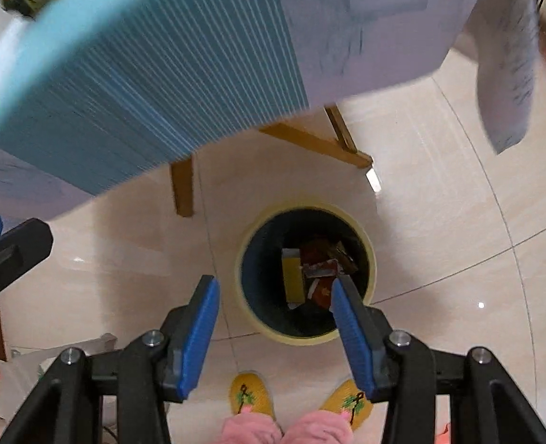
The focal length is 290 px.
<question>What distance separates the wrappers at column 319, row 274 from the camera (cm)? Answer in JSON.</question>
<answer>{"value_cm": 61.6}</answer>
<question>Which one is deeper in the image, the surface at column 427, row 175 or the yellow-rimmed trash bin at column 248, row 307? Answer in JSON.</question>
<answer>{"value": "surface at column 427, row 175"}</answer>
